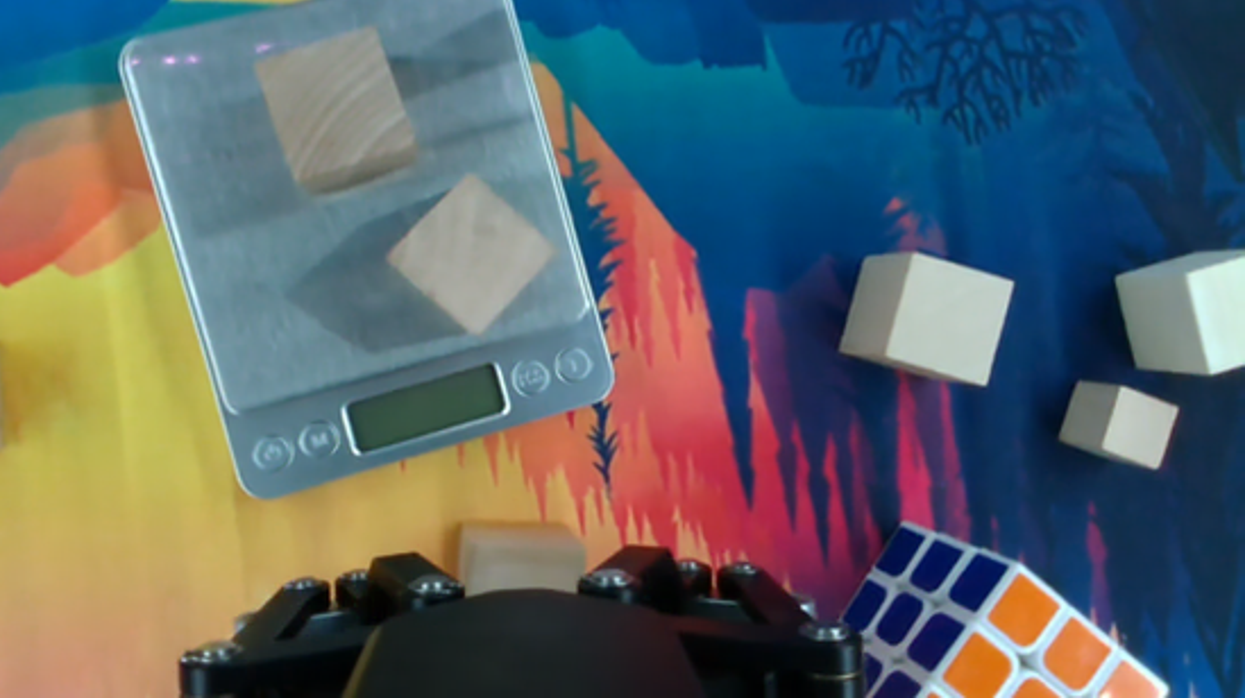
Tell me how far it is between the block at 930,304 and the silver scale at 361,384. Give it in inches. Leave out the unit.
6.2
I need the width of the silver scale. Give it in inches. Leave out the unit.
4.1
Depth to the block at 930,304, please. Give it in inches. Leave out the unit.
11.1
